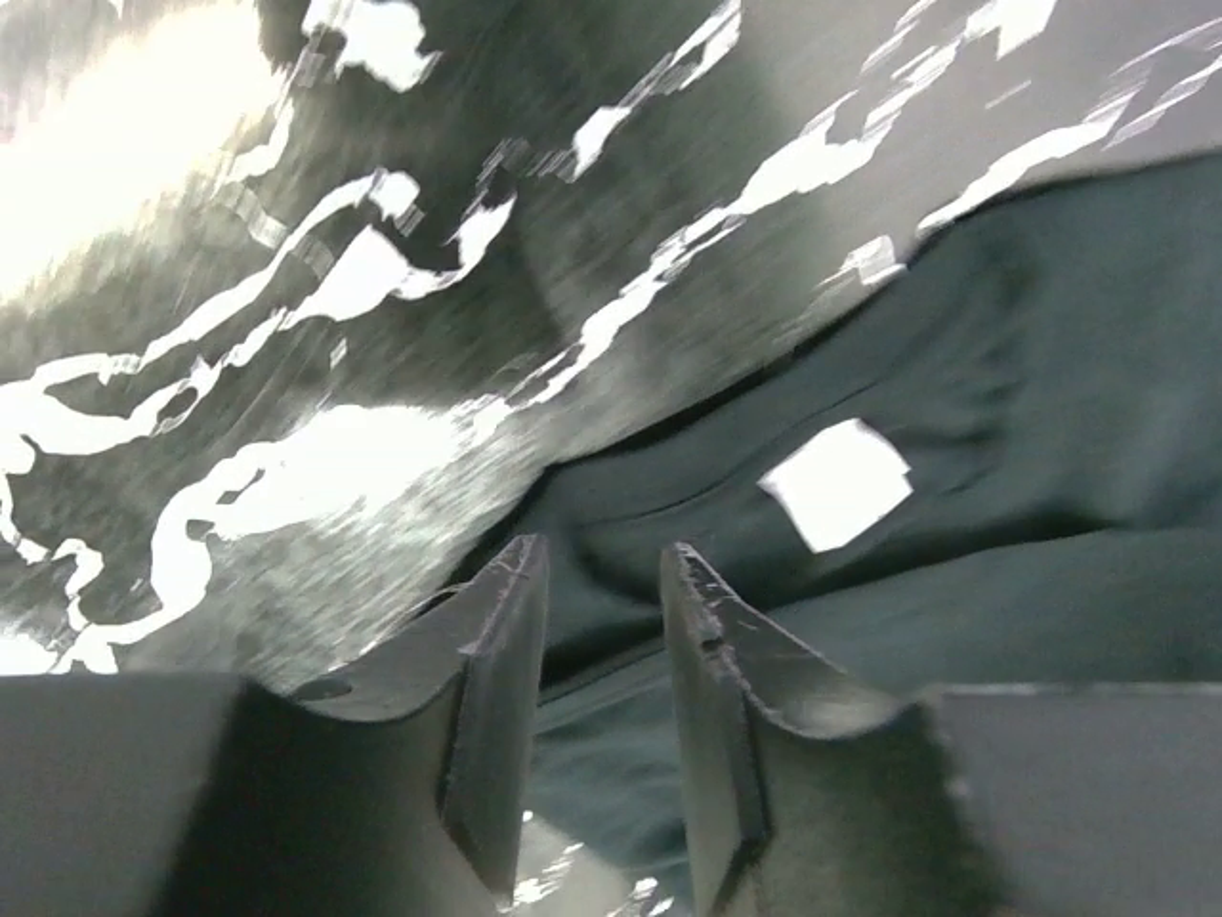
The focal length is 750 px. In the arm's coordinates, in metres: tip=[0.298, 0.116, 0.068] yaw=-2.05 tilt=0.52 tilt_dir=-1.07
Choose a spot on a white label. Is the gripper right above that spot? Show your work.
White label: pixel (842, 482)
Spot straight below the gripper: (543, 453)
Error right in the image ≈ 0.094 m
Error up in the image ≈ -0.021 m
Image right, in the arm's axes = (cos(yaw), sin(yaw)) = (cos(-2.05), sin(-2.05)) = (-0.461, -0.887)
Image up, in the arm's axes = (-sin(yaw), cos(yaw)) = (0.887, -0.461)
Move = error right · image right + error up · image up = 0.094 · (-0.461, -0.887) + (-0.021) · (0.887, -0.461) = (-0.062, -0.074) m
Goal = tip + move = (0.298, 0.116) + (-0.062, -0.074) = (0.236, 0.042) m
Distance to move = √((-0.062)² + (-0.074)²) = 0.097 m
Lined up (within 0.02 m)? 0.097 ≥ 0.02, so no
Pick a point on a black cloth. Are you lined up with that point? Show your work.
Black cloth: pixel (1037, 363)
Spot straight below the gripper: (543, 453)
Error right in the image ≈ 0.159 m
Error up in the image ≈ 0.013 m
Image right, in the arm's axes = (cos(yaw), sin(yaw)) = (cos(-2.05), sin(-2.05)) = (-0.461, -0.887)
Image up, in the arm's axes = (-sin(yaw), cos(yaw)) = (0.887, -0.461)
Move = error right · image right + error up · image up = 0.159 · (-0.461, -0.887) + 0.013 · (0.887, -0.461) = (-0.062, -0.147) m
Goal = tip + move = (0.298, 0.116) + (-0.062, -0.147) = (0.236, -0.031) m
Distance to move = √((-0.062)² + (-0.147)²) = 0.160 m
Lined up (within 0.02 m)? 0.160 ≥ 0.02, so no
